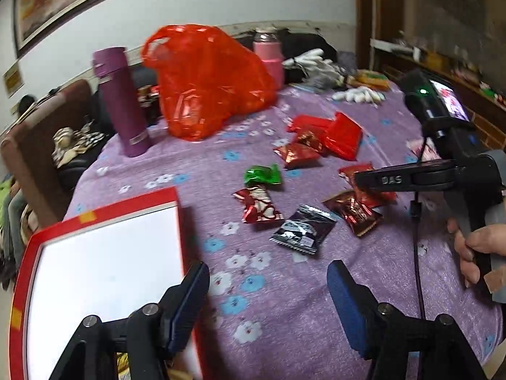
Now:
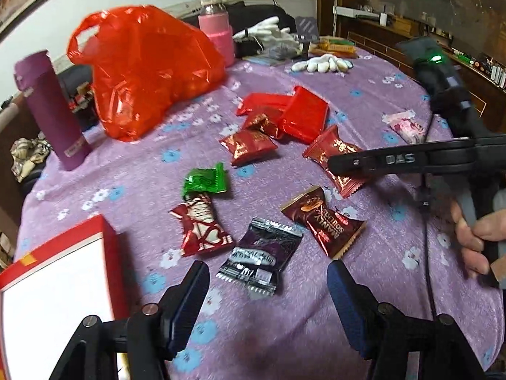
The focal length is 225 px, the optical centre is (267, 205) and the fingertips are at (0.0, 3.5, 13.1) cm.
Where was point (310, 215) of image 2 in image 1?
[343, 204]
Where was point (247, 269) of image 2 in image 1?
[295, 236]
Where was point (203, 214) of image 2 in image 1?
[262, 196]
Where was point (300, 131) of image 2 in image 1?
[339, 148]
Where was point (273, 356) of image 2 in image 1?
[308, 304]
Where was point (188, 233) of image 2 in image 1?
[250, 207]
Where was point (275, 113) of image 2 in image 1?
[319, 132]
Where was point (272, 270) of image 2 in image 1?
[313, 238]
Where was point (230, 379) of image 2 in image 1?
[271, 319]
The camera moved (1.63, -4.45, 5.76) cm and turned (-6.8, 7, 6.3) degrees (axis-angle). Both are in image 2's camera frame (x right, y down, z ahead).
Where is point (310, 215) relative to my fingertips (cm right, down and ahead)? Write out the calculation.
Match in image 1: (343, 204)
Lens distortion: small
With the camera's turn undone = (343, 204) rotated by (6.8, -7, -6.3) degrees = (312, 171)
Parallax in y = 171 - 215 = -44 px
Pixels from centre = 171 - 205 = -34 px
Depth = (focal length * move down - pixels from centre * move ahead) / parallax = (225 * (-4.45) - (-34) * 5.76) / (-44) = (-1001.25 - (-195.84)) / (-44) = -805.41 / (-44) = 18.3 cm
Right of the camera = (x - centre x) * depth / focal length = (310 - 267) * 18.3 / 225 = 3.5 cm
Down from the camera = (y - centre y) * depth / focal length = (215 - 205) * 18.3 / 225 = 0.8 cm
Offset = (right, down, depth) - fingertips = (3.5, 0.8, 18.3) - (0.0, 3.5, 13.1) = (3.5, -2.7, 5.2) cm
If I closed now, would that point be between the fingertips? no
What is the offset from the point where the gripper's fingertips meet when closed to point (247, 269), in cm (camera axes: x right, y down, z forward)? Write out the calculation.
Match in image 1: (295, 236)
Lens distortion: small
With the camera's turn undone = (295, 236) rotated by (6.8, -7, -6.3) degrees = (269, 207)
Parallax in y = 207 - 269 = -62 px
Pixels from centre = 207 - 205 = 2 px
Depth = (focal length * move down - pixels from centre * move ahead) / parallax = (225 * (-4.45) - 2 * 5.76) / (-62) = (-1001.25 - 11.52) / (-62) = -1012.77 / (-62) = 16.3 cm
Right of the camera ~ -1.5 cm
Down from the camera ~ 4.8 cm
Offset = (right, down, depth) - fingertips = (-1.5, 4.8, 16.3) - (0.0, 3.5, 13.1) = (-1.5, 1.3, 3.2) cm
If I closed now, would that point be between the fingertips? no
